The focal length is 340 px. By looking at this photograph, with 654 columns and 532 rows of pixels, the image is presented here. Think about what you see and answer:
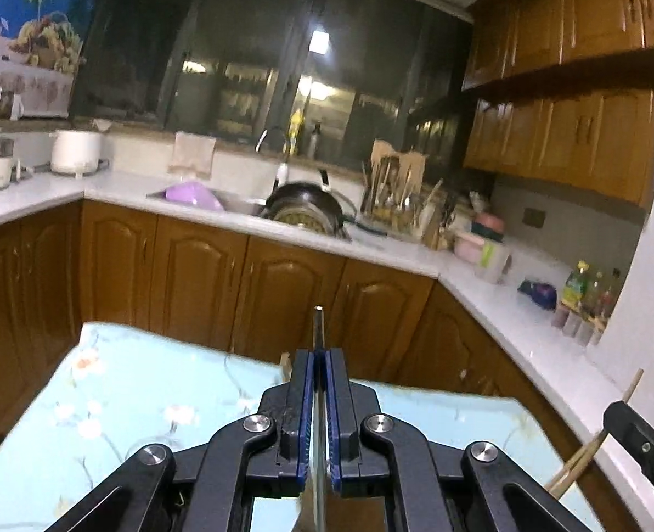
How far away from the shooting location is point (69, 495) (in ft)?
0.63

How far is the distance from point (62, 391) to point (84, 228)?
1.06 metres

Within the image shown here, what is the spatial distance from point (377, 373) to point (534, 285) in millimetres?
772

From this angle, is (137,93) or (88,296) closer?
(88,296)

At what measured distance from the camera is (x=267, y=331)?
1.28m

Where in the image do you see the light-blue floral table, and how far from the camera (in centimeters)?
[123,407], 33.4 centimeters

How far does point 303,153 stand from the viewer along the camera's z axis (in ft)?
5.46

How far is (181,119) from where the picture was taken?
1.65 m

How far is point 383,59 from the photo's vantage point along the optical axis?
1.64 meters

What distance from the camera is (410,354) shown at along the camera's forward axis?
131.4 centimetres

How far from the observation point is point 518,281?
1.49 meters

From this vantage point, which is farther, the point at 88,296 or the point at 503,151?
the point at 503,151

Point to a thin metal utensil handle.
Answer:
[319,407]

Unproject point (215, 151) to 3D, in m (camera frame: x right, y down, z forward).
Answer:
(-0.555, -0.578, 1.577)

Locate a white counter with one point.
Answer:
[524,319]

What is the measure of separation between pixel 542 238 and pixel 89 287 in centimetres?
205.0

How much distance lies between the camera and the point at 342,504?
0.15m

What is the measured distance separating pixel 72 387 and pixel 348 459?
428mm

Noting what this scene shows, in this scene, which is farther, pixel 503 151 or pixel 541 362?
pixel 503 151

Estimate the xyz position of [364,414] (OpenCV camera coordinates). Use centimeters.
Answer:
(1.1, 4.1, 8.7)
